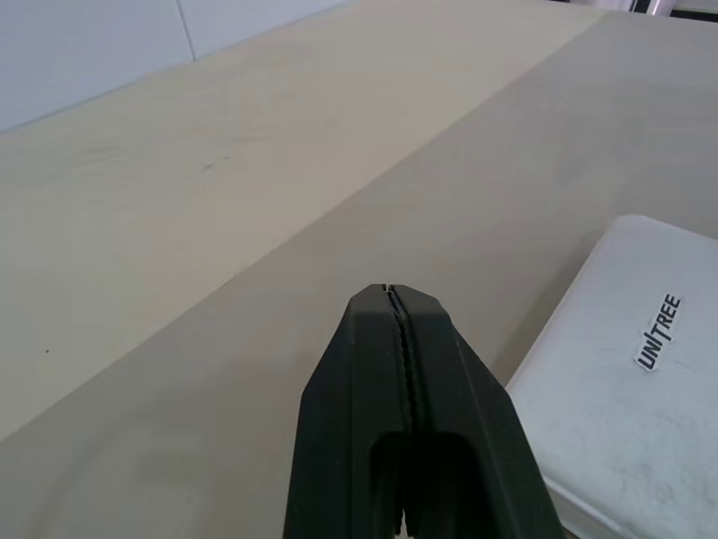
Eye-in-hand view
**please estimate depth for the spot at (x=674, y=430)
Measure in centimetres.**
13.8 centimetres, roughly.

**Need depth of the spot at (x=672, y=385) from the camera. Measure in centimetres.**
The camera is 15.0 centimetres from the spot at (x=672, y=385).

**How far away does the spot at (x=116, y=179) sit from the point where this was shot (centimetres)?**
Looks like 36.1 centimetres.

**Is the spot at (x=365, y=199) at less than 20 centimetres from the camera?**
No

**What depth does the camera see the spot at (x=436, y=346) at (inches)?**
2.7 inches from the camera.

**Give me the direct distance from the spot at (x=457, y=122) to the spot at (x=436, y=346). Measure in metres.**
I get 0.375 metres.

